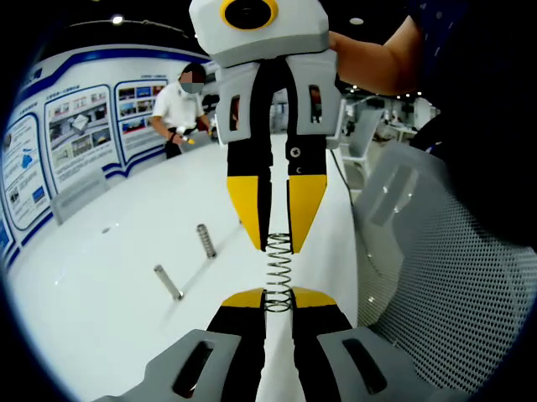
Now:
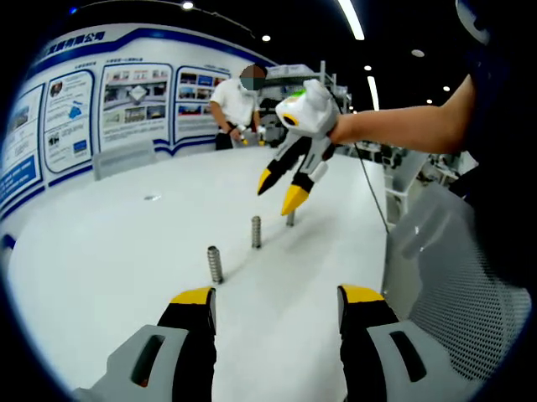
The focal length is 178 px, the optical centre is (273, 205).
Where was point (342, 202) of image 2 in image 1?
hidden
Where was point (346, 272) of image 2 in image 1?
[314, 259]
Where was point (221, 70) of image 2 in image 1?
[157, 78]
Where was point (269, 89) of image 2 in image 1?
[209, 85]
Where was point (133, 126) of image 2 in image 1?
[83, 157]
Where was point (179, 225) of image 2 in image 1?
[136, 252]
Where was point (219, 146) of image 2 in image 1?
[169, 154]
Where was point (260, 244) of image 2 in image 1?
[215, 252]
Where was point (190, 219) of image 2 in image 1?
[145, 242]
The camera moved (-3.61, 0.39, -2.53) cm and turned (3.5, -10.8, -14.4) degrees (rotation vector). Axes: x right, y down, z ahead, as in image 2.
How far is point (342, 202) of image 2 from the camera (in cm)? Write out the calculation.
Same point in image 1: hidden, so can't triangulate
Estimated depth ≈ 50.4 cm
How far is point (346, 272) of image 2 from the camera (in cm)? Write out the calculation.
Same point in image 1: (314, 259)
Lens distortion: too large to triangulate
Estimated depth ≈ 24.7 cm
